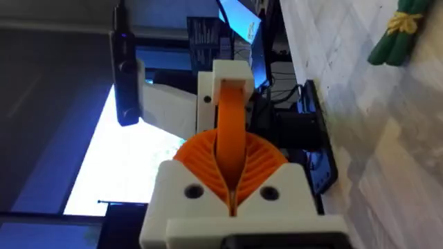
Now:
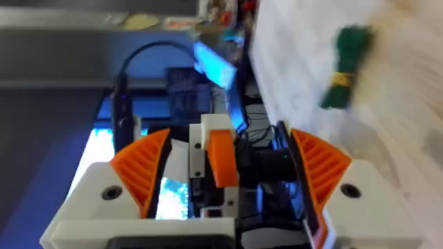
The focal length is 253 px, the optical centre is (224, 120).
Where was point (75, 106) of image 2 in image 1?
[98, 53]
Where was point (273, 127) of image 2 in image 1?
[300, 87]
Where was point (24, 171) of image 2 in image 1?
[52, 114]
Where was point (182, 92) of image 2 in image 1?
[204, 44]
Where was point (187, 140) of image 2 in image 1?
[195, 92]
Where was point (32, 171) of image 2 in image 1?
[59, 115]
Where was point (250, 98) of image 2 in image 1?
[276, 54]
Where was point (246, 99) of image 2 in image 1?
[272, 55]
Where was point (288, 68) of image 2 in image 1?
[327, 14]
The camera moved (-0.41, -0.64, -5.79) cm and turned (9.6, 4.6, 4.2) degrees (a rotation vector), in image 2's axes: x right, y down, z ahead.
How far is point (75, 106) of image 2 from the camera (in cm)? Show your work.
In image 1: (98, 53)
Lens distortion: small
Corrected for the turn = (98, 53) rotated by (-9.6, -4.6, -4.2) degrees = (72, 105)
Parallax in x = 72 - 75 = -3 px, too small to triangulate
Estimated depth ~ 335.7 cm
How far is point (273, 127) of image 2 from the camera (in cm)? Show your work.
In image 1: (300, 87)
Lens distortion: small
Corrected for the turn = (300, 87) rotated by (-9.6, -4.6, -4.2) degrees = (277, 125)
Parallax in x = 277 - 273 = 4 px, too small to triangulate
Estimated depth ~ 56.0 cm
